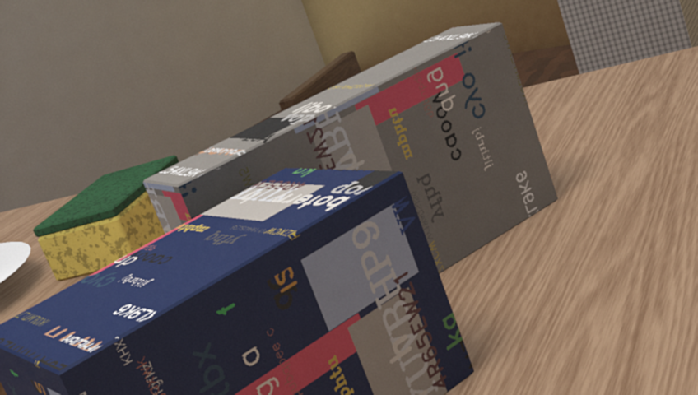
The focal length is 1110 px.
What's the distance to the sponge at (102, 222) from the camera position? -> Close to 66 cm.
How far away from the viewer does the spot at pixel (548, 156) sit? -> It's about 58 cm away.
The spot at pixel (207, 95) is how far from the camera? -> Depth: 451 cm.
Which has the lower depth value, the spot at pixel (457, 54) or the spot at pixel (193, 340)? -> Closer: the spot at pixel (193, 340)
quick q: the spot at pixel (193, 327) under 44 cm from the cam? -> yes
The spot at pixel (500, 222) is how far from the camera? -> I'd estimate 49 cm.
Estimate how far from the lens the spot at pixel (63, 192) is. -> It's 407 cm away.
What distance is there between the sponge at (102, 222) and the spot at pixel (63, 192)? -> The distance is about 353 cm.
